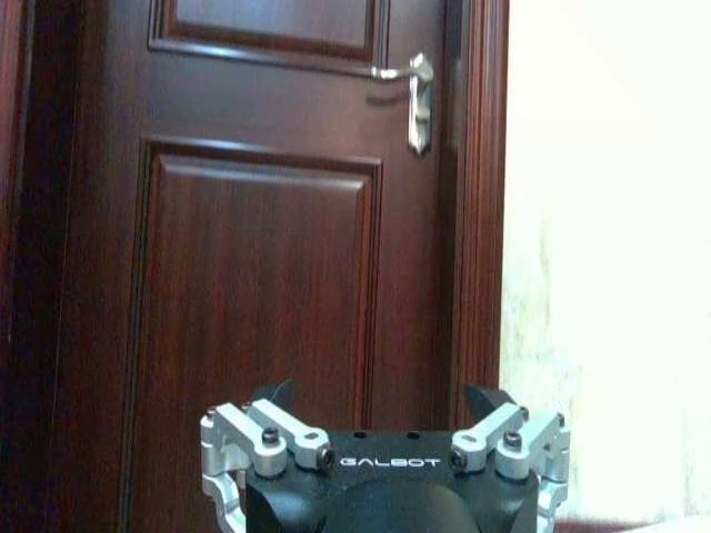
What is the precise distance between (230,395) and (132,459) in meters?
0.182

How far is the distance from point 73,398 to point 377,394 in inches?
20.52

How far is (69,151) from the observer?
60.1 centimetres

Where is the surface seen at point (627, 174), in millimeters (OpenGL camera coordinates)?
(461, 123, -629)

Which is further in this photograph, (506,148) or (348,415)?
(348,415)

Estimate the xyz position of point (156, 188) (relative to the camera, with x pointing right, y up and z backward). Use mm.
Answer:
(-371, 107, -629)

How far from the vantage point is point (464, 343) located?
0.569 m

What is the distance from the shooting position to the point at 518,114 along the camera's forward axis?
0.612m

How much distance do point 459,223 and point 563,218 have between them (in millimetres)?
184

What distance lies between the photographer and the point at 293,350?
0.648 meters

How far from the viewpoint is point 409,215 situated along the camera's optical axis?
0.681 metres

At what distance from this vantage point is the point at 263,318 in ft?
2.113

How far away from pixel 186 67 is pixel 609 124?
0.762 metres

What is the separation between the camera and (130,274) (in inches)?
24.29

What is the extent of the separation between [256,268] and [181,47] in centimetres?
33.3

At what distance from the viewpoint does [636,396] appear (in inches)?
23.84

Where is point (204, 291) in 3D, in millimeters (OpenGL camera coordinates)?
(-285, -31, -633)

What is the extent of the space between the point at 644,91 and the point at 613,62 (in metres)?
0.069

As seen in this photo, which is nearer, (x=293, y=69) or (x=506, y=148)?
(x=506, y=148)

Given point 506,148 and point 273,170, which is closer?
point 506,148

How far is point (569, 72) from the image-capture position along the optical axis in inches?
24.69
